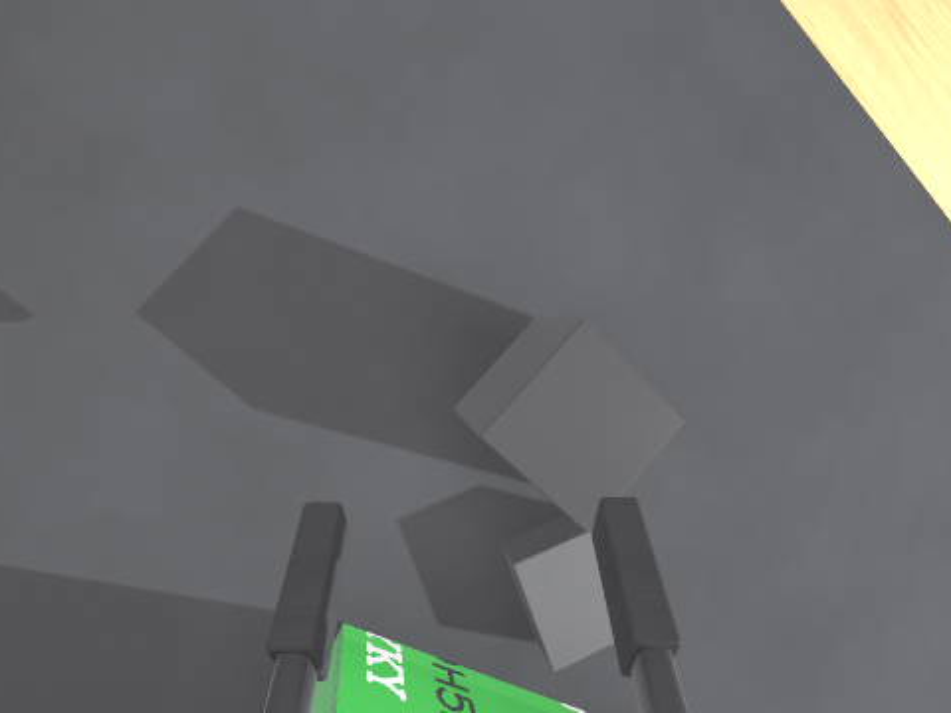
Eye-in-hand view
* **left/right shift for the cube @ (569, 414) (inches):** right 1.1
* **the block @ (561, 591) L/R of the fingertips:** right
* **left or right from the gripper to pixel (228, 181):** left
* **jaw tips to pixel (228, 181) forward along the gripper's pointing direction (inches):** 3.6
* **lateral correction for pixel (486, 470) (inches):** right 0.3
